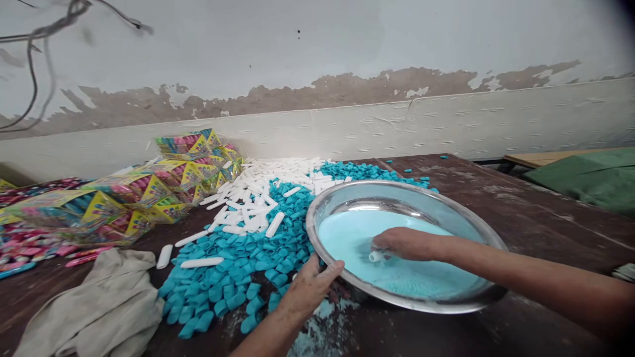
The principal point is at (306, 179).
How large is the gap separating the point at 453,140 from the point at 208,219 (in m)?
1.356

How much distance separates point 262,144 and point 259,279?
2.564 ft

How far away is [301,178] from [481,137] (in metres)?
1.101

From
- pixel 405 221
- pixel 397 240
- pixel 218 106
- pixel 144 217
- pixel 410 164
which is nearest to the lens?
pixel 397 240

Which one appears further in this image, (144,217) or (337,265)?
(144,217)

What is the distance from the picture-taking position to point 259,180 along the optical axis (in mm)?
743

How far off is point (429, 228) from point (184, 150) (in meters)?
0.827

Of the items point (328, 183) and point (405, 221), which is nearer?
point (405, 221)

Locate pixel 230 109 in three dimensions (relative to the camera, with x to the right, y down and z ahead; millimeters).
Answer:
(-368, -449, 752)

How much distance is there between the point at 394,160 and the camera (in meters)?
0.918

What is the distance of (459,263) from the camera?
21.7cm

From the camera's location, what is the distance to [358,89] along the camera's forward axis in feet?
2.309

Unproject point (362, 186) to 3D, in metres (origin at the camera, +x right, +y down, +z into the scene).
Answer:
(0.175, 0.029, 0.490)

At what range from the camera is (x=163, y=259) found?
0.415 m

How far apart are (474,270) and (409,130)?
0.896m

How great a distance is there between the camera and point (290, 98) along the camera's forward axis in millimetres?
722

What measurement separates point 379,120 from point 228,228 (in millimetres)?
920

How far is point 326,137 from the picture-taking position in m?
0.867

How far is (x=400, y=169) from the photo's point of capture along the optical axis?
2.594ft

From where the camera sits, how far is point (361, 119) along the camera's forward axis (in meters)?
0.798

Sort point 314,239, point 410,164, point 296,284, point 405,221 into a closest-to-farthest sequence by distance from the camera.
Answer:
point 296,284, point 314,239, point 405,221, point 410,164

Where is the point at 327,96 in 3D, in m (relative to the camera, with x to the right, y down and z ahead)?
(0.097, -0.509, 0.720)

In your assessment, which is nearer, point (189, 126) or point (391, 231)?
point (391, 231)
